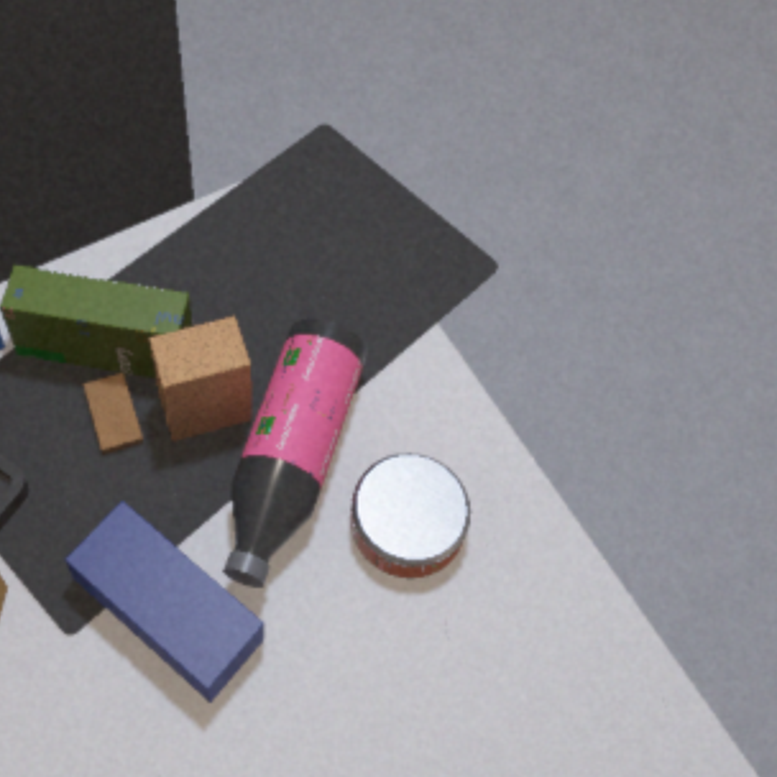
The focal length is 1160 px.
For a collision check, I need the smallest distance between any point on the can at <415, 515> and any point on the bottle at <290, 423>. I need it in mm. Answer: ~23 millimetres
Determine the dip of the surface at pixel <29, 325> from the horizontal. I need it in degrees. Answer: ~89 deg
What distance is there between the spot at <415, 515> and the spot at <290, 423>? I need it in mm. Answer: ~110 millimetres
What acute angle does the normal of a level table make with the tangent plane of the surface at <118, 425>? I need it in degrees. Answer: ~90 deg
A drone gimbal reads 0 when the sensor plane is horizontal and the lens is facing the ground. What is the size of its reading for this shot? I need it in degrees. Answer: ~27 deg
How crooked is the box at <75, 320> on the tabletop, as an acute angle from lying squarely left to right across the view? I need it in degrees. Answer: ~8 deg
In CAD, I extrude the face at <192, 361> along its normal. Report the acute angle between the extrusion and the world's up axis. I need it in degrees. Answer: ~1 deg
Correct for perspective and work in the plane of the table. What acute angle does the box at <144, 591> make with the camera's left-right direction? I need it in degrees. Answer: ~38 deg
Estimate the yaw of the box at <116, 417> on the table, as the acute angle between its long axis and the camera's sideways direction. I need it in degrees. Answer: ~69 deg
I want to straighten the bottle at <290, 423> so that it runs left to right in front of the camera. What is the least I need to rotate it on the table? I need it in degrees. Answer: ~74 deg
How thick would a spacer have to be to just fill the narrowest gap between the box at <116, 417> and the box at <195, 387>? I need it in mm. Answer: ~21 millimetres
